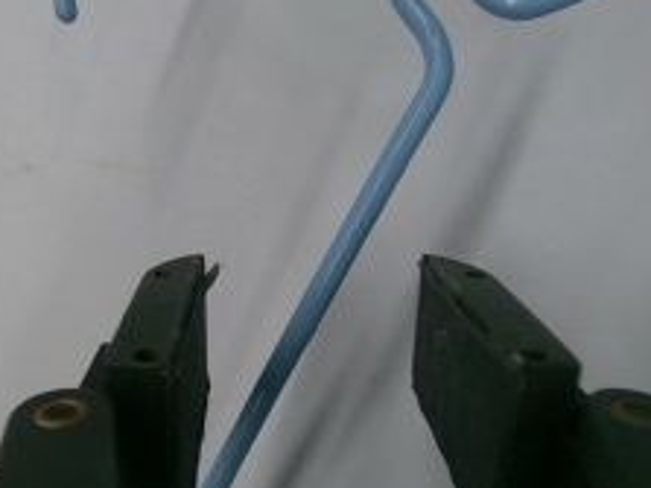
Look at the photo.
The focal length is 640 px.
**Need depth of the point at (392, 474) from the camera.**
about 12.8 cm

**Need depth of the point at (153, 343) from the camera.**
about 7.4 cm

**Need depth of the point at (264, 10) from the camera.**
about 16.2 cm

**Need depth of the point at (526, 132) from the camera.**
about 13.5 cm

